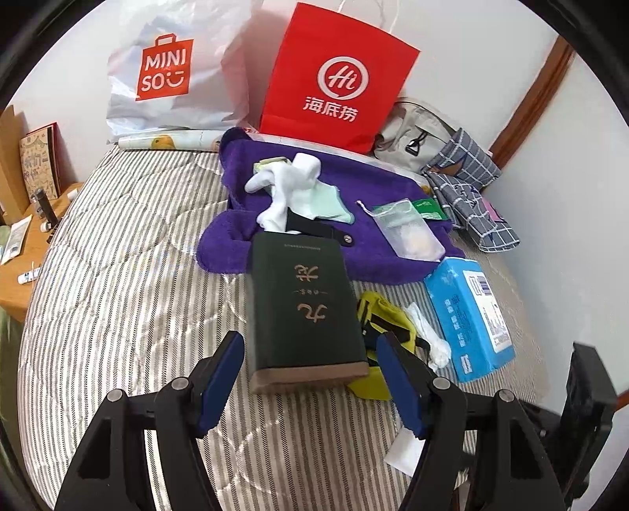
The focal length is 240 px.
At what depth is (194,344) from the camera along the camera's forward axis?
0.601 feet

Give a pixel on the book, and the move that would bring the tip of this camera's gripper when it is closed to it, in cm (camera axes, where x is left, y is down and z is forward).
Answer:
(302,311), offset (0.5, -0.9, 3.1)

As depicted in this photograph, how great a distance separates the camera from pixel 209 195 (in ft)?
0.912

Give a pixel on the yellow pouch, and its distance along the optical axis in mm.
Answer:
(383,315), 240 mm

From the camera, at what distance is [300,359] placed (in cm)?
14.3

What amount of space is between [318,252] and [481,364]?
0.223 metres

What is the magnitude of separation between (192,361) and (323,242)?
0.493ft

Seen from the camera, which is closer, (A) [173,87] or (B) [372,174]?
(A) [173,87]

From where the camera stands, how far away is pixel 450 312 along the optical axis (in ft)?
0.869

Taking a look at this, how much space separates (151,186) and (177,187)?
3.9 cm

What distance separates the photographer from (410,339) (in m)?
0.235

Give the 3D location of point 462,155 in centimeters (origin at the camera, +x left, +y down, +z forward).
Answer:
(-33.2, -25.7, 40.6)

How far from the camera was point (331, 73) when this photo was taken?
0.293m

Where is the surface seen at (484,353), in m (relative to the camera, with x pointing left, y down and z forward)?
(-0.195, 0.090, 0.208)

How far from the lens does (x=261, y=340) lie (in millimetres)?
145

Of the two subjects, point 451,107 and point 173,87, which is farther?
point 451,107

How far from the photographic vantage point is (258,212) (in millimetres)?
280

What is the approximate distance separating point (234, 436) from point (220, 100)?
1.359ft

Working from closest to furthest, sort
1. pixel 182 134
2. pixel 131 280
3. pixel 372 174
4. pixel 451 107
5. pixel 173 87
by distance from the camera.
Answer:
pixel 131 280 < pixel 173 87 < pixel 182 134 < pixel 372 174 < pixel 451 107
